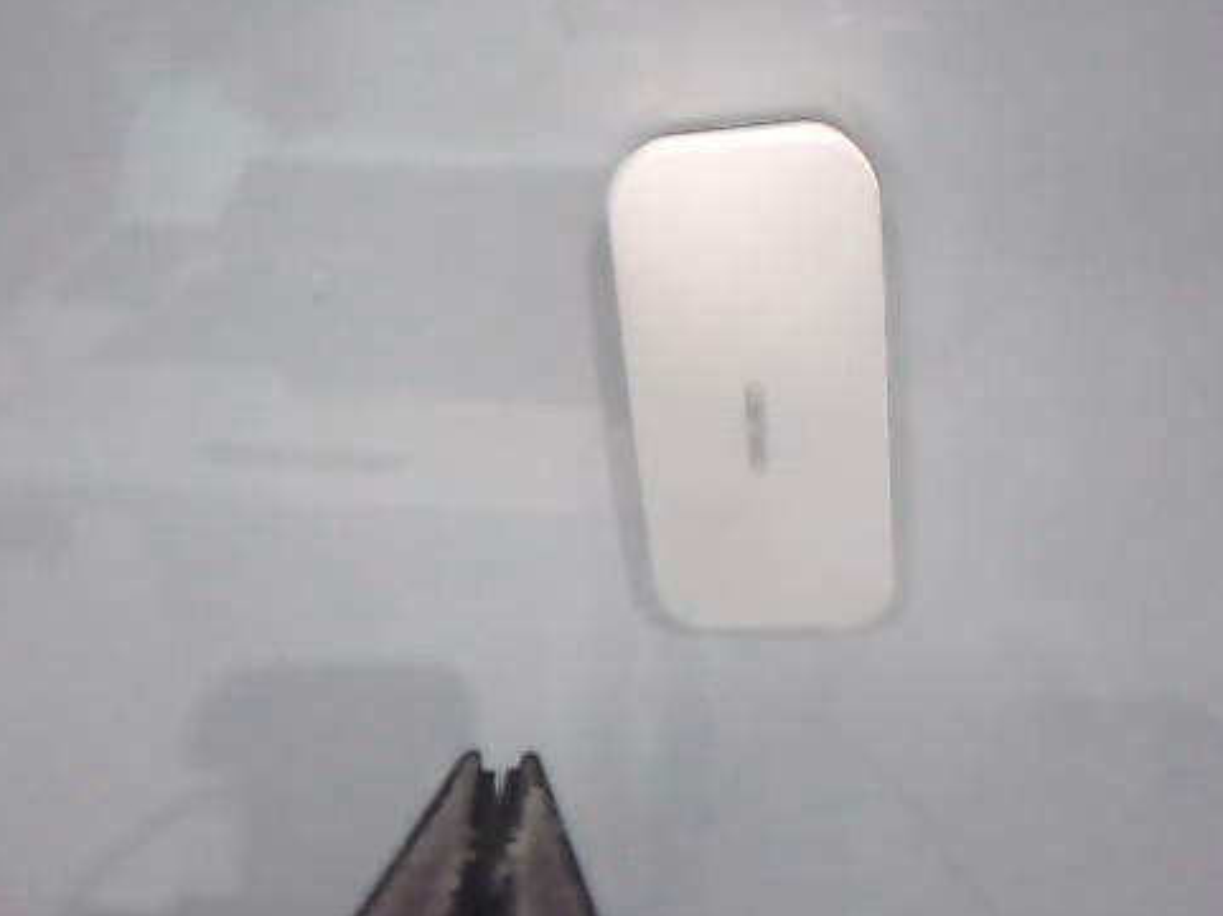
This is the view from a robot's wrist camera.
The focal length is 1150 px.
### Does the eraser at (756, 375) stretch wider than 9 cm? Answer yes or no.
no

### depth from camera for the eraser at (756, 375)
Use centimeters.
28.9 cm

